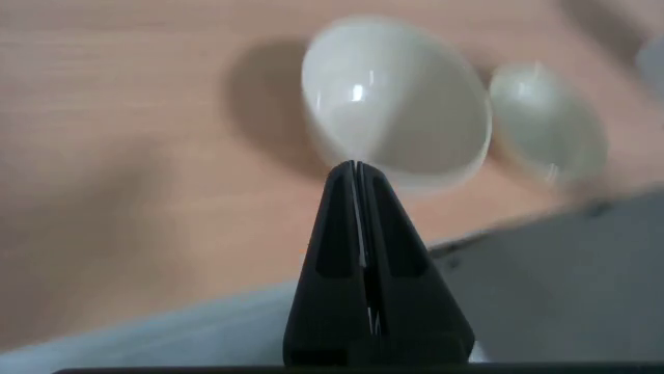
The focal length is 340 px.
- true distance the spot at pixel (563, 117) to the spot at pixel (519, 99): 2.5 inches.
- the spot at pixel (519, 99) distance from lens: 16.1 inches.
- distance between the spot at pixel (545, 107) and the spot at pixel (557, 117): 0.8 inches.
